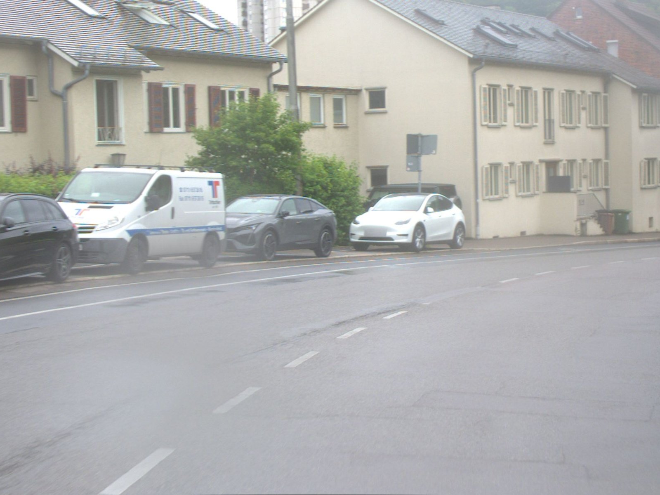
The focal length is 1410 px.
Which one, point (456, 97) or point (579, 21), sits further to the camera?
point (579, 21)

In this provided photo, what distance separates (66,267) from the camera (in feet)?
74.8

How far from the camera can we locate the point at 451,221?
39.8 meters

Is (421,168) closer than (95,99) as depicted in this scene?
No

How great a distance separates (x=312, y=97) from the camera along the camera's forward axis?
4898 cm

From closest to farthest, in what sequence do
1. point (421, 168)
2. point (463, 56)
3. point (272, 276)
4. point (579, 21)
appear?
point (272, 276), point (421, 168), point (463, 56), point (579, 21)

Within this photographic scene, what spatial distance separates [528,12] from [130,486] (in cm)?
5943

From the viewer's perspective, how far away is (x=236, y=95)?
147 ft

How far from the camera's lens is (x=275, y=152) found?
36694mm

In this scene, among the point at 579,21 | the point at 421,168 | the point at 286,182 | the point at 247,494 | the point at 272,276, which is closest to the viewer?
the point at 247,494

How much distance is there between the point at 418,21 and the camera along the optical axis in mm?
50901

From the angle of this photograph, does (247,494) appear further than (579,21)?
No

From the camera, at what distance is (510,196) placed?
52.1m

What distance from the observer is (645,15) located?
7473 cm

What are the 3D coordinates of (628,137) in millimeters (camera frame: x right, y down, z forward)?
(12915, -4731, 61385)

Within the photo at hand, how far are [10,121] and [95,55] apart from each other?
9.27 ft

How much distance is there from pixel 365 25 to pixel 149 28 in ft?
39.5

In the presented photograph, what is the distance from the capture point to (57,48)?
37.1 meters

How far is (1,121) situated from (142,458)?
28.8 meters

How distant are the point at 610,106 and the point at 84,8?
27.8 metres

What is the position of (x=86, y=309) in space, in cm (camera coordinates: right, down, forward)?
(-335, 84, 1942)

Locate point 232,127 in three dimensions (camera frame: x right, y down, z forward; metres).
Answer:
(-2.57, -3.15, 37.19)

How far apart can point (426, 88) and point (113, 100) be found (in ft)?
48.5
